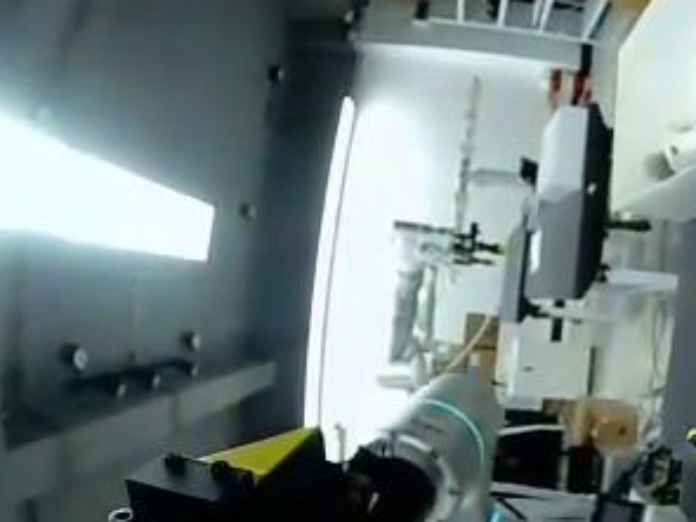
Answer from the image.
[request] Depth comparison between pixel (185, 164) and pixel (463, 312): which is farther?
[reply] pixel (463, 312)
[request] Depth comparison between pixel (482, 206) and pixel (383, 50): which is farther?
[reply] pixel (383, 50)
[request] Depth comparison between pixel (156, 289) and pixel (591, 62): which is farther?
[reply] pixel (591, 62)
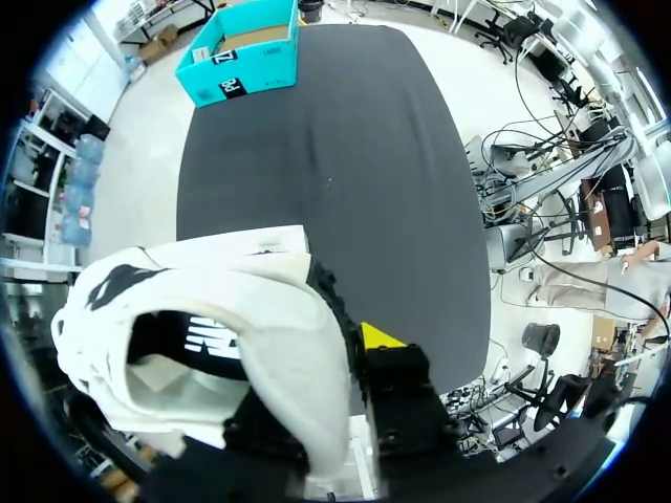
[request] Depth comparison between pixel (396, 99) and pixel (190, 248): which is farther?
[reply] pixel (396, 99)
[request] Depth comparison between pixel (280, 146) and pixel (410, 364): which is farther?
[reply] pixel (280, 146)
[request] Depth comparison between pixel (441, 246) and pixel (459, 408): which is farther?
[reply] pixel (459, 408)
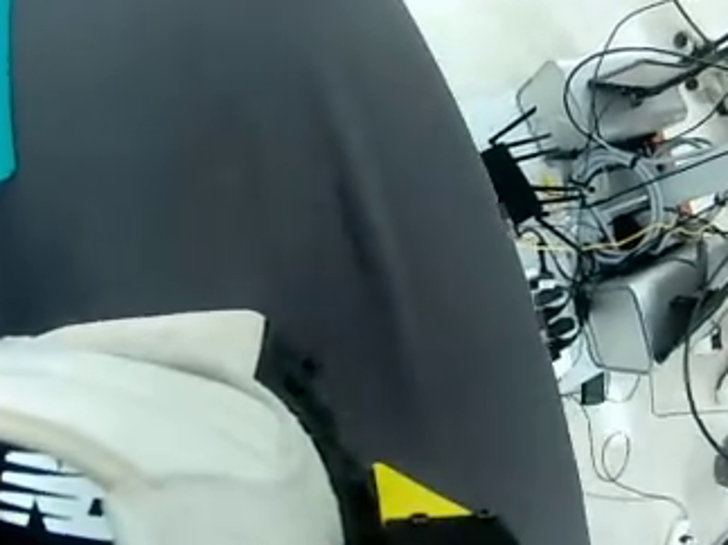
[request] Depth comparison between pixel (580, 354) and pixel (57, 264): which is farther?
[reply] pixel (580, 354)
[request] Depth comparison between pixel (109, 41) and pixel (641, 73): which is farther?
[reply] pixel (641, 73)
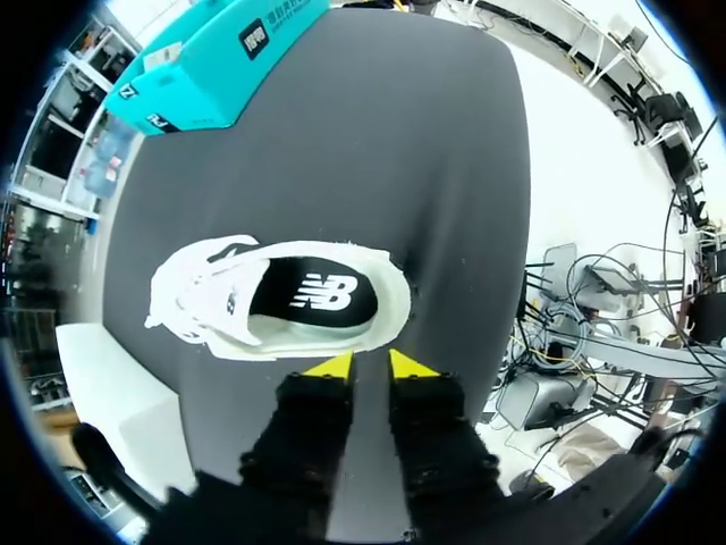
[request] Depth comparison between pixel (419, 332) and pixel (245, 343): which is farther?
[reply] pixel (419, 332)
